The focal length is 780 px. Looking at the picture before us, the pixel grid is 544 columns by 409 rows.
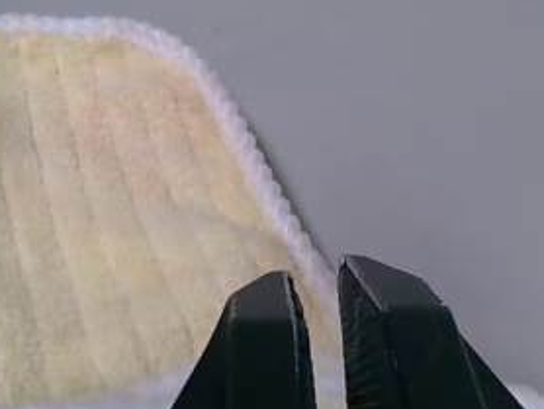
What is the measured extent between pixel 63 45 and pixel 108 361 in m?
0.15

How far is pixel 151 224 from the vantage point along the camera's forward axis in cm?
22.9

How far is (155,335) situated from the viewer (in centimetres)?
19.6

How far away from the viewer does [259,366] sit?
71 mm

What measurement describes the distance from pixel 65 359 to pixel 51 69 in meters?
0.13

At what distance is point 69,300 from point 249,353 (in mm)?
142

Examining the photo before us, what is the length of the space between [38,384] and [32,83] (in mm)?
130

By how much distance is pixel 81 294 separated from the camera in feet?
0.68

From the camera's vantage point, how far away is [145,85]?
282 mm

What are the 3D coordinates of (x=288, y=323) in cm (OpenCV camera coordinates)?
(0.2, 1.2, 7.6)

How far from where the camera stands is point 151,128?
0.27 m

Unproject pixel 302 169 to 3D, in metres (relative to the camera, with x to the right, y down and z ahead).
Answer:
(0.010, -0.012, 0.269)

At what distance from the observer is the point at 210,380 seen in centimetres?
7.3

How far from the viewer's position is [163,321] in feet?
0.66

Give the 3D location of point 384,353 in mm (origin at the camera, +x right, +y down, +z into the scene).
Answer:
(11, 14, 74)

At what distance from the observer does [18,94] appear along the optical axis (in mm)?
270
